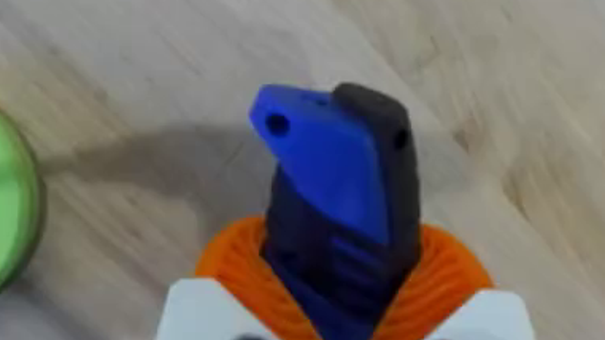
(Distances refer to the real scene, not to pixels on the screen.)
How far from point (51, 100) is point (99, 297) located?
81 mm

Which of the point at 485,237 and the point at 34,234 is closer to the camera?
the point at 34,234

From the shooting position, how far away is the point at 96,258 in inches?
9.38

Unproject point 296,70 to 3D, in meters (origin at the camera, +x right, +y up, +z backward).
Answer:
(-0.003, 0.043, -0.255)

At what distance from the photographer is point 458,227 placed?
28.4 centimetres

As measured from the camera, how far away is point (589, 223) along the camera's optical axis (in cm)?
30.6

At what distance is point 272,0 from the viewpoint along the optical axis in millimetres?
250

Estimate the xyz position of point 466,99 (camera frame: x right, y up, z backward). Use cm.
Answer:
(7.9, 3.4, -27.9)

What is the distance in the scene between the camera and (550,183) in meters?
0.297

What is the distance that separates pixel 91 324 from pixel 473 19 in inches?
8.62

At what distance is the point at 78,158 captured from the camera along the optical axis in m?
0.234

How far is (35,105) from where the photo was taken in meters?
0.229

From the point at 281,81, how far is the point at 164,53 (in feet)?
0.163

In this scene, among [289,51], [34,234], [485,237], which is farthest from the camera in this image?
[485,237]

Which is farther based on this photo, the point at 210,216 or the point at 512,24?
the point at 512,24

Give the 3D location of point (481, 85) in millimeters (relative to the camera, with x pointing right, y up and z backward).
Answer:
(87, 41, -281)

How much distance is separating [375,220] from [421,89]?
123mm

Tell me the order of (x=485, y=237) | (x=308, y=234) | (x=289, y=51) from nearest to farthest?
1. (x=308, y=234)
2. (x=289, y=51)
3. (x=485, y=237)

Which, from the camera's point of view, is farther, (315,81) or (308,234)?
(315,81)

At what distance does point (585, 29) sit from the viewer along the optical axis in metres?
0.295

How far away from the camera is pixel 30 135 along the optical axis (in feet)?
0.752

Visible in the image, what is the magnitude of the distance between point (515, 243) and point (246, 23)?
172 millimetres

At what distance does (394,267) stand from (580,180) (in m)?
0.180
